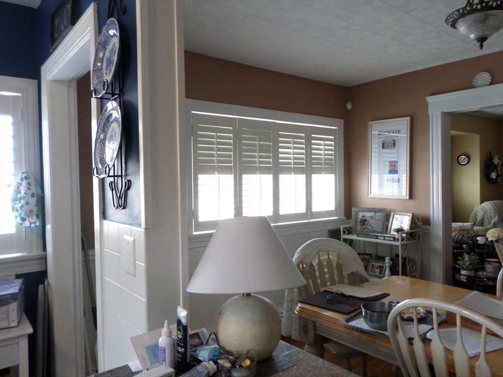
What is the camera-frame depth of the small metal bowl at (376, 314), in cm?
164.3
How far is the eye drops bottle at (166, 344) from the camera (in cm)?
104.0
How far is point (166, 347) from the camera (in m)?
1.016
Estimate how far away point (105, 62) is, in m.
1.202
